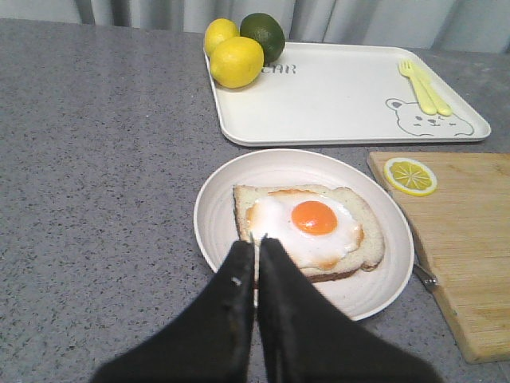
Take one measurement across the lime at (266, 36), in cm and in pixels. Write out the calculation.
Physical span ≈ 7.6 cm
Edges: (248, 16), (281, 53)
Apparent span = sqrt((281 - 248)^2 + (53 - 16)^2) = 50 px
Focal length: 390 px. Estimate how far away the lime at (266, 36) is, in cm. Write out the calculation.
Depth = focal length * physical span / apparent span = 390 * 7.6 / 50 = 59.3 cm
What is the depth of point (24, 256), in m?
0.312
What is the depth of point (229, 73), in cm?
51.4
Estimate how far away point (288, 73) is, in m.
0.606
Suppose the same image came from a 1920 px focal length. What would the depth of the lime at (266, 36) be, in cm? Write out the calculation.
Depth = focal length * physical span / apparent span = 1920 * 7.6 / 50 = 291.8 cm
